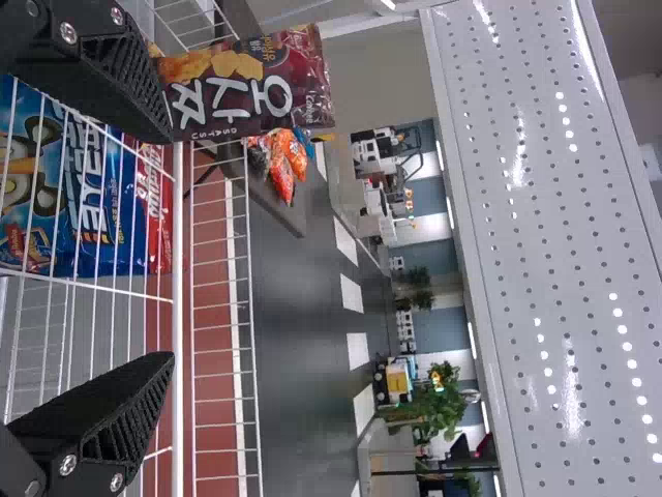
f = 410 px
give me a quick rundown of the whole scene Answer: The view is turned sideways, with black gripper fingers at the left edge near a white wire rack and colorful snack bags. A perforated white panel fills much of the right side. Behind them is an indoor space with a dark floor with white markings, some plants and various equipment.
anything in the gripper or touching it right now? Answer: Nothing between the fingers; the upper one overlaps a brown snack bag, but contact isn't clear.
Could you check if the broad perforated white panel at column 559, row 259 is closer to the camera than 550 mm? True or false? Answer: True
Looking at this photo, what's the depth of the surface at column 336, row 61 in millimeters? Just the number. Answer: 1955
